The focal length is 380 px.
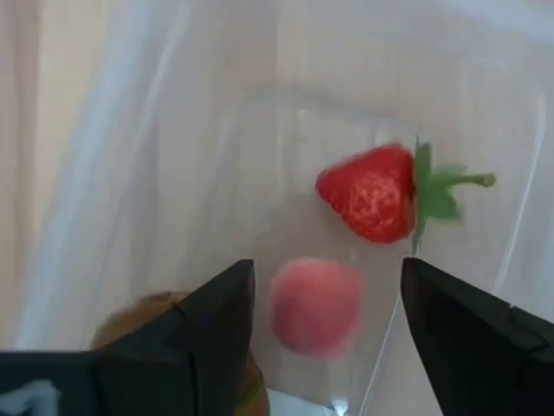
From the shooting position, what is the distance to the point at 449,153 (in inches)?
5.43

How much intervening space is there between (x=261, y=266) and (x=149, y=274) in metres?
0.043

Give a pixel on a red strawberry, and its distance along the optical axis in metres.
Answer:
(373, 192), 0.112 metres

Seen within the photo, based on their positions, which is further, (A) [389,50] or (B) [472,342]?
(A) [389,50]

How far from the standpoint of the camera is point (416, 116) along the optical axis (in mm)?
139

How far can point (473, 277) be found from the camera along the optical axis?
0.136 metres

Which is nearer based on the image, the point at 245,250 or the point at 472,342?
the point at 472,342

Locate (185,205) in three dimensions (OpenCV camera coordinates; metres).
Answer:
(-0.035, -0.001, 0.143)

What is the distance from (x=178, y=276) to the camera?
0.143 metres

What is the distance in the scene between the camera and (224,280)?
9.0cm

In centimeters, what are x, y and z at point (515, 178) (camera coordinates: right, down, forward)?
(8.9, -1.1, 13.6)

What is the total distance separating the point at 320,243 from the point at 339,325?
0.102ft

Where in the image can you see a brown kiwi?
(146, 314)

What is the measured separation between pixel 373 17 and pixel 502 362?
0.419 feet

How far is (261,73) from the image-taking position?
0.471 feet

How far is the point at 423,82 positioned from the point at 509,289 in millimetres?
84

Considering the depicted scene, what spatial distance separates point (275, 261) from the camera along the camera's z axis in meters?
0.140

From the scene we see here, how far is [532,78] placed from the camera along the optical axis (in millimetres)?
137
